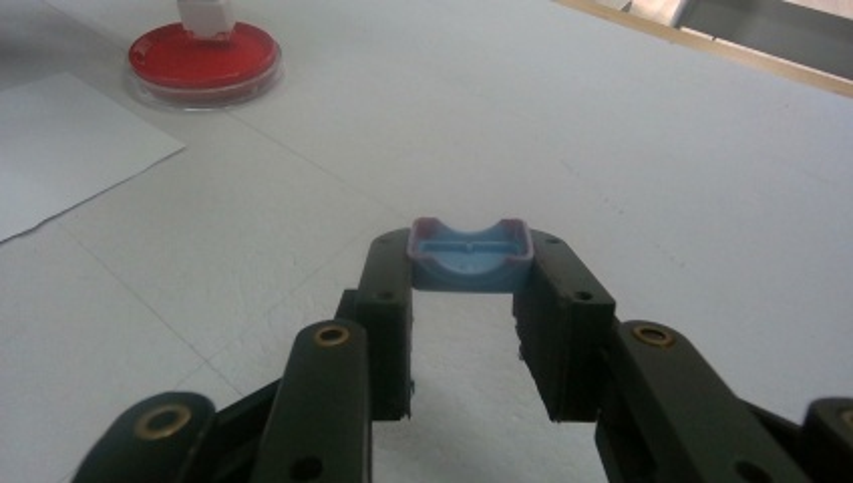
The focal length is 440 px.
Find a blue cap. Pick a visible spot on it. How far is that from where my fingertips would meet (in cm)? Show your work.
Where the fingertips would meet: at (460, 266), depth: about 11.2 cm
Blue cap: at (467, 254), depth: about 8.3 cm
Ahead = object depth - fingertip depth = 8.3 - 11.2 = -2.9 cm
Right of the fingertips: about -0.1 cm
Down from the fingertips: about -0.4 cm
Total distance = sqrt(ahead^2 + right^2 + down^2) = sqrt((-2.9)^2 + (-0.1)^2 + (-0.4)^2) = 2.9 cm
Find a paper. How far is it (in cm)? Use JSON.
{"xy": [71, 141], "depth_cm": 20.1}
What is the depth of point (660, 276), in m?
0.180
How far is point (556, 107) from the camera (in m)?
0.262
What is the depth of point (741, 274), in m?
0.185
